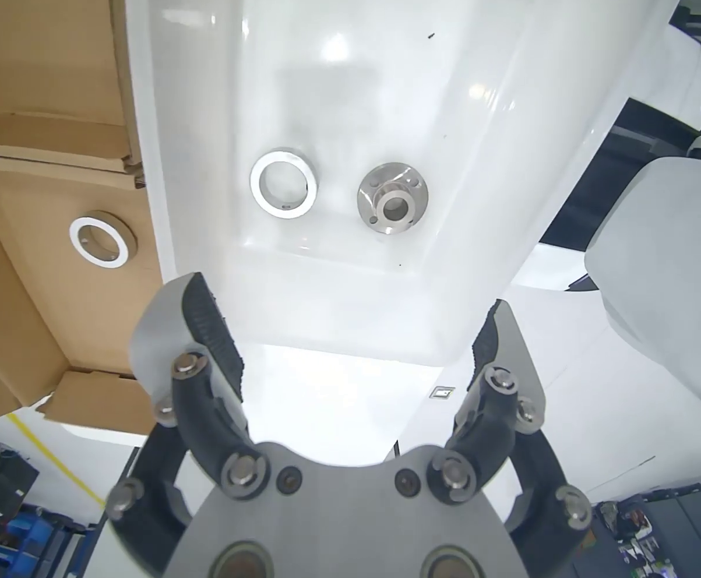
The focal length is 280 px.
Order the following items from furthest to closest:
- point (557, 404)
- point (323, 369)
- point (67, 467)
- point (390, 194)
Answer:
1. point (67, 467)
2. point (557, 404)
3. point (323, 369)
4. point (390, 194)

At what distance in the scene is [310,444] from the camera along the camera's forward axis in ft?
1.65

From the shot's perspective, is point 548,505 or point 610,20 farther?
point 610,20

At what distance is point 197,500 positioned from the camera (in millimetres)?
640

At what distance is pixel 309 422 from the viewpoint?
0.45 metres

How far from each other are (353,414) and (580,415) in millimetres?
2278

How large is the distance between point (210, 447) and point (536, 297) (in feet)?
4.46

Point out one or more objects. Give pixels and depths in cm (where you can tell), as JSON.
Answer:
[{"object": "plain steel ring", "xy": [284, 181]}, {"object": "flanged steel hub", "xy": [394, 197], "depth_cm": 20.7}, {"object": "white plastic tray", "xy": [363, 63], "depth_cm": 17.2}]

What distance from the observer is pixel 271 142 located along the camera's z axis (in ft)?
0.65

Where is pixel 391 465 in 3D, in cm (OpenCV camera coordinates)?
(0.9, 4.0, 6.2)

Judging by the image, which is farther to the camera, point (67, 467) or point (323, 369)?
point (67, 467)

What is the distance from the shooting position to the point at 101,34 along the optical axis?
155 mm

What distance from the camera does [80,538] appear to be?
11.407ft

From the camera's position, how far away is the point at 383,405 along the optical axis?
17.20 inches

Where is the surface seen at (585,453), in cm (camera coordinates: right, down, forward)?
(211.8, 147.9, 237.8)

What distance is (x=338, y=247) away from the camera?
25.3 cm

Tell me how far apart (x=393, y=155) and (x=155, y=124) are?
15.4 centimetres

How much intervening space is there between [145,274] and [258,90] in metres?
0.20
